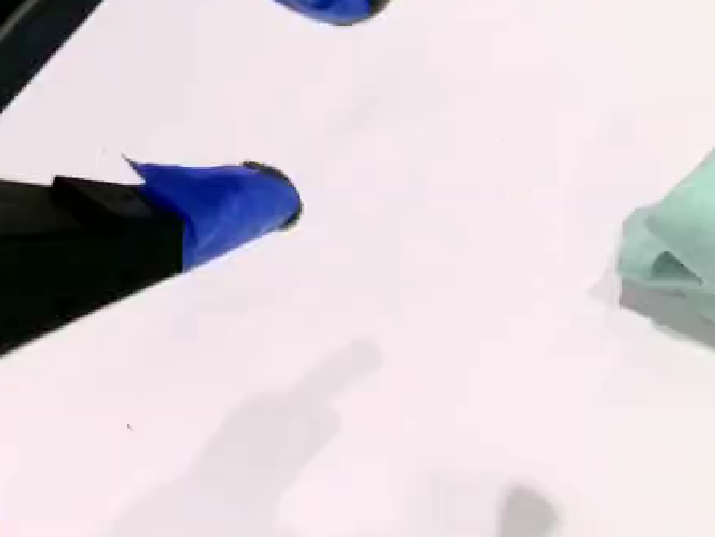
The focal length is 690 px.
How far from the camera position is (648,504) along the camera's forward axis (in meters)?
0.168

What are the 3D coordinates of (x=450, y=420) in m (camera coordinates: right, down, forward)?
(0.028, 0.050, 0.213)

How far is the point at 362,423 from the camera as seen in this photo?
23.7 centimetres

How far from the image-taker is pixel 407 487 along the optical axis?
0.705 ft

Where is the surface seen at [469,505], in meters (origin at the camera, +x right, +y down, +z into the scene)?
(0.031, 0.071, 0.198)

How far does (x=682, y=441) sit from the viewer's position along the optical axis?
168 mm

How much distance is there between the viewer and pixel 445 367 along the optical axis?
222mm

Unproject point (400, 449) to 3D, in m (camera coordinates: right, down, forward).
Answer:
(0.014, 0.062, 0.222)

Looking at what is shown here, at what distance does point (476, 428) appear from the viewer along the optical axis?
8.12 inches

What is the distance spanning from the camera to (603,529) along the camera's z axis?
172mm

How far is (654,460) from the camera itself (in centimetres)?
17.0

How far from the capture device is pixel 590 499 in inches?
6.98
